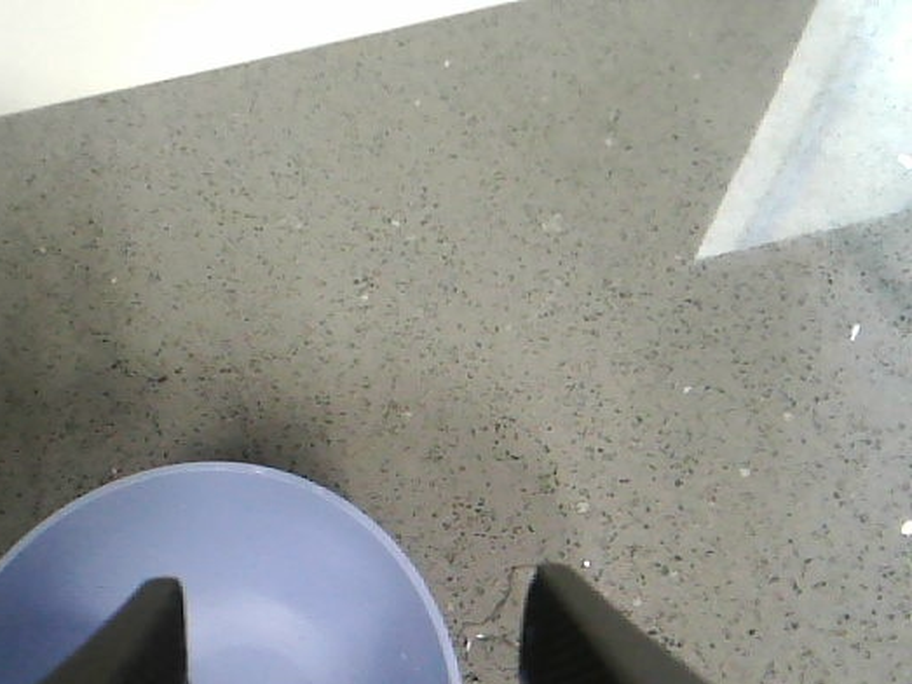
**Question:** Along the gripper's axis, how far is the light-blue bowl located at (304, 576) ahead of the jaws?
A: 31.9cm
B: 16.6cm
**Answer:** B

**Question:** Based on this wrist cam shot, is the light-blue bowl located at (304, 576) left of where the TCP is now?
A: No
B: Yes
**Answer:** B

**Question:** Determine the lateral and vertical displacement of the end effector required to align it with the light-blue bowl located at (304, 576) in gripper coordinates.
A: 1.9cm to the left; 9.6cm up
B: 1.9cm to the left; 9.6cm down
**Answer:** B

